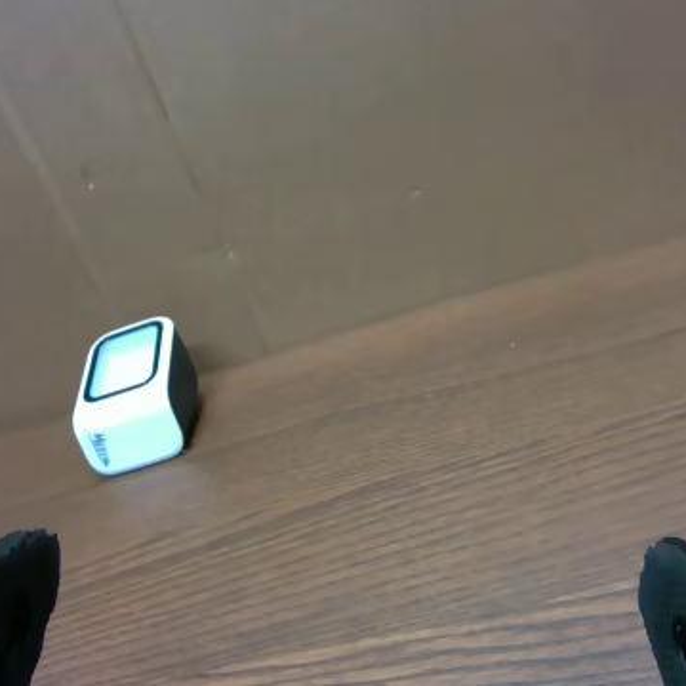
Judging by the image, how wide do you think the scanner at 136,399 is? I'd say 4.7 inches.
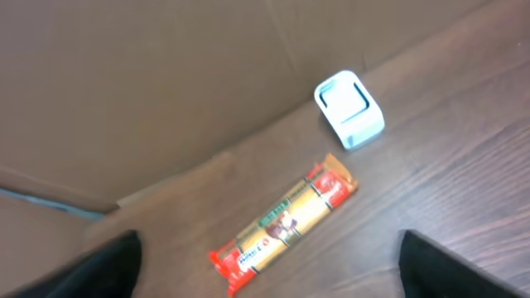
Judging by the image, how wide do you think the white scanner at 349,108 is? I'd say 3.6 inches.
